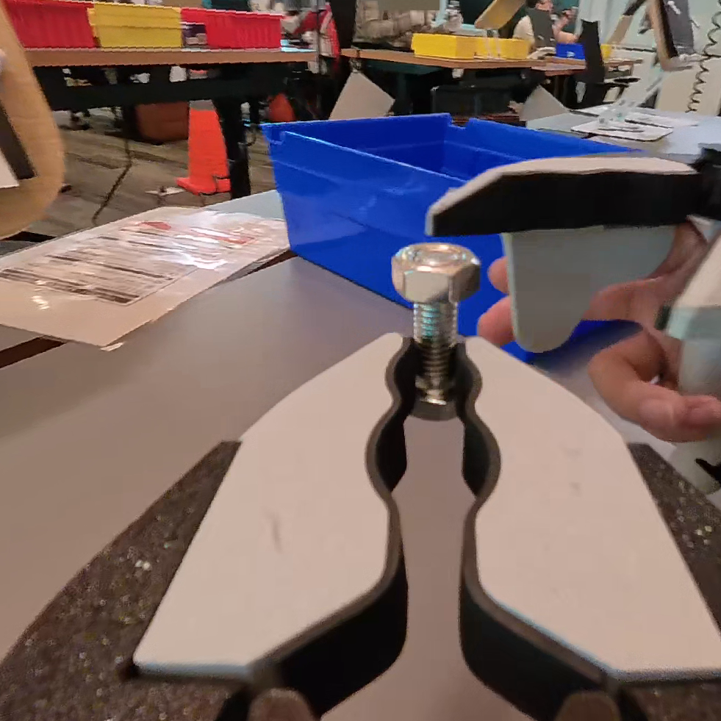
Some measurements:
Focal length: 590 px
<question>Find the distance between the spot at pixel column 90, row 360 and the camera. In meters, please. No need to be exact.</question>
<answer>0.37 m.</answer>
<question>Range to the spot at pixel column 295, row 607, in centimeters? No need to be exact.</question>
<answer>7 cm or so.</answer>
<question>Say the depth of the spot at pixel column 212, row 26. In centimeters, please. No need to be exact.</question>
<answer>Its depth is about 209 cm.</answer>
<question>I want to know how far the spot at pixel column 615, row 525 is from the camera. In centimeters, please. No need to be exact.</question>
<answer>About 7 cm from the camera.</answer>
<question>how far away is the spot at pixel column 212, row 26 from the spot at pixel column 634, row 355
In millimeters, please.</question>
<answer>Looks like 2251 mm.</answer>
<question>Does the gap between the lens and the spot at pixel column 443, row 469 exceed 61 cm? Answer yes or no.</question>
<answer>no</answer>
